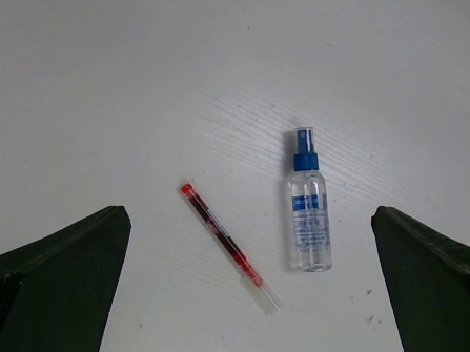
depth to the thin red pen at (267, 299): 375 millimeters
the bottle at (307, 182) side relative to gripper (left/right): right
the blue spray cap at (304, 158) distance (gripper tips): 227 millimeters
left/right shift for the thin red pen at (267, 299): right: 7 millimeters
